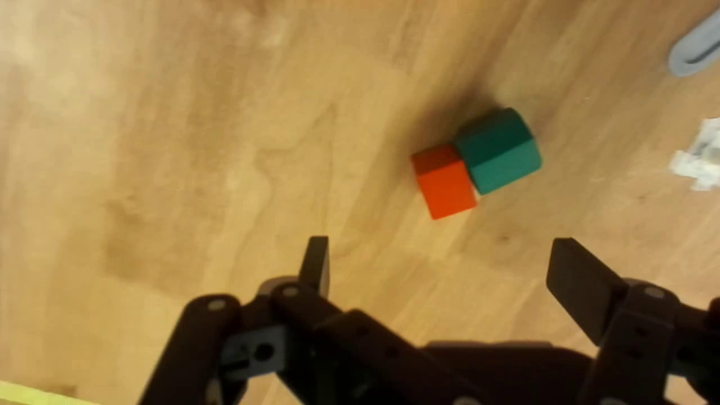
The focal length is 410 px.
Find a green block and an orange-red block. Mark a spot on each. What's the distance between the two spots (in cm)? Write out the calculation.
Green block: at (496, 145), depth: about 22.7 cm
Orange-red block: at (441, 172), depth: about 23.2 cm
Gap in the image plane: about 3.3 cm
Depth gap = 23.2 - 22.7 = 0.5 cm
Straight-line distance = sqrt(gap in the image plane^2 + depth gap^2) = sqrt(3.3^2 + 0.5^2) = 3.3 cm
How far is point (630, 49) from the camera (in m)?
0.235
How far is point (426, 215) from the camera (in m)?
0.284
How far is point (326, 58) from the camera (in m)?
0.235
